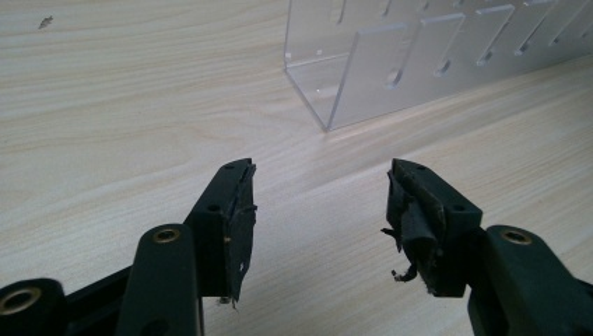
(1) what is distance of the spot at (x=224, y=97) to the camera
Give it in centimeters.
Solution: About 19.4cm
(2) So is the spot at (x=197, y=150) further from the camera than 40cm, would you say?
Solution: Nope
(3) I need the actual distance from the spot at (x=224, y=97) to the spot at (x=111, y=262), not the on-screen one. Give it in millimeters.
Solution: About 113mm
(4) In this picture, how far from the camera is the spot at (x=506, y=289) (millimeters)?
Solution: About 56mm
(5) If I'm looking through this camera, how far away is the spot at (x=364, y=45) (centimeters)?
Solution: About 13.9cm
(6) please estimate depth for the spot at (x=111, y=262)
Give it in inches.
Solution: About 5.2in
